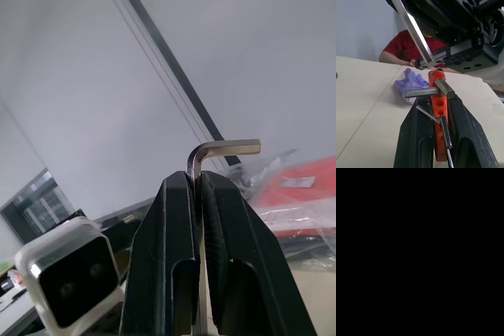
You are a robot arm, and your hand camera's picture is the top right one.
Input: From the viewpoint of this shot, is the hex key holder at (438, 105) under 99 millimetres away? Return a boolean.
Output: true
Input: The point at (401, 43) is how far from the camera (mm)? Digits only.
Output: 980
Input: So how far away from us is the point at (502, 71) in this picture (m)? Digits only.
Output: 0.126
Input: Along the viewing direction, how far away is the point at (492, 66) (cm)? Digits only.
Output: 11.4
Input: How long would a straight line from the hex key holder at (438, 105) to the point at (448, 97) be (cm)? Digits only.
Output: 1.0
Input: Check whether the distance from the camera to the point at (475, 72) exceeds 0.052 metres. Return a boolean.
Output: true
